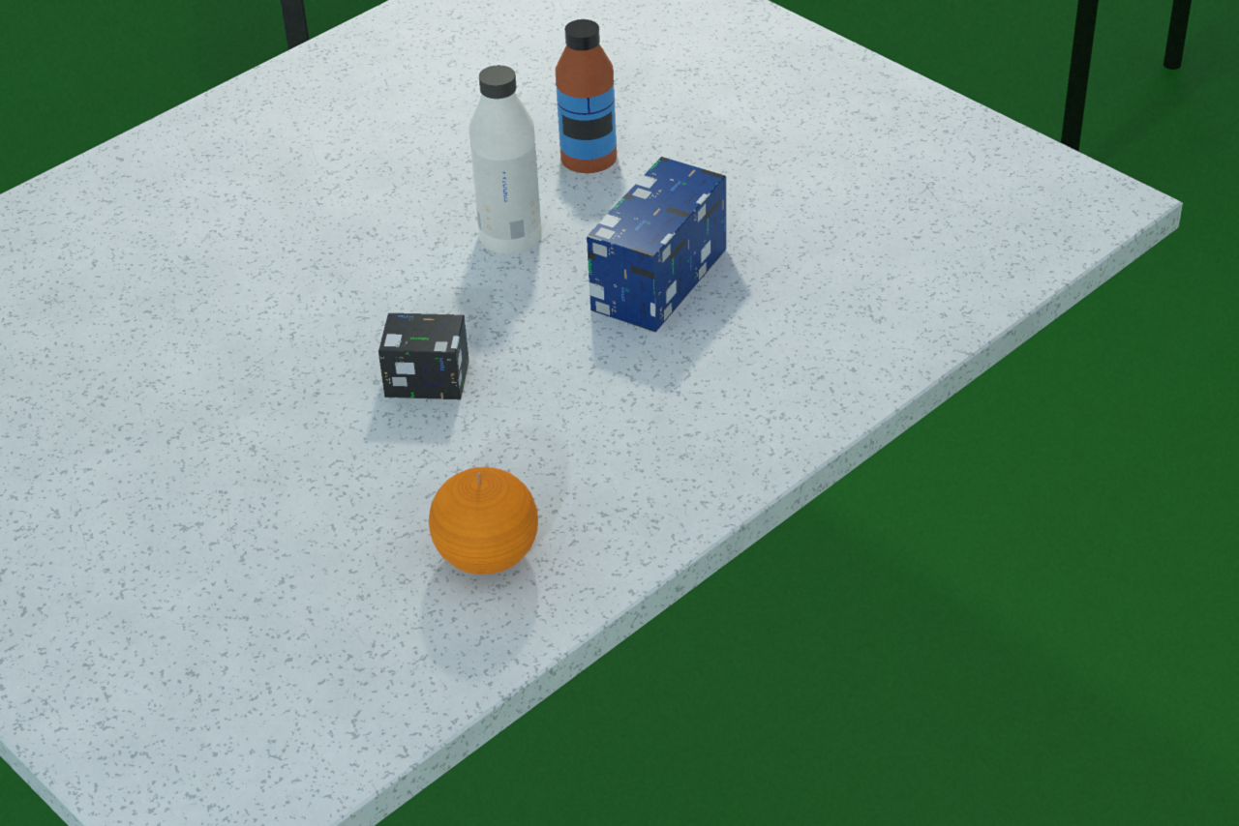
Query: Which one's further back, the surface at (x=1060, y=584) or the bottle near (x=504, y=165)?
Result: surface at (x=1060, y=584)
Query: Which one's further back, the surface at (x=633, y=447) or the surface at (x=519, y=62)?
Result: surface at (x=519, y=62)
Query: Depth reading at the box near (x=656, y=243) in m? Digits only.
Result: 1.71
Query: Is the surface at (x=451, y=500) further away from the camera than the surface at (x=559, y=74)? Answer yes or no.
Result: no
